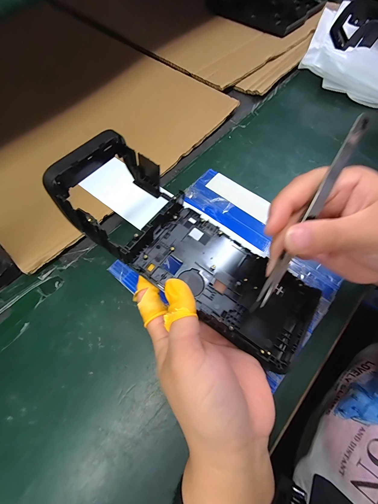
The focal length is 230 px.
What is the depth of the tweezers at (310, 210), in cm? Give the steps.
Edge pixels: (366, 114), (259, 308)
Real span parallel to the image plane ~ 14.1 cm
Span in the image = sqrt((366 - 259)**2 + (308 - 114)**2) = 222 px
Depth = focal length * real span / span in the image = 230 * 14.1 / 222 = 14.6 cm
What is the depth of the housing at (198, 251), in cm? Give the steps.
Edge pixels: (62, 157), (301, 344)
Real span parallel to the image plane ~ 24.1 cm
Span in the image = sqrt((301 - 62)**2 + (344 - 157)**2) = 303 px
Depth = focal length * real span / span in the image = 230 * 24.1 / 303 = 18.3 cm
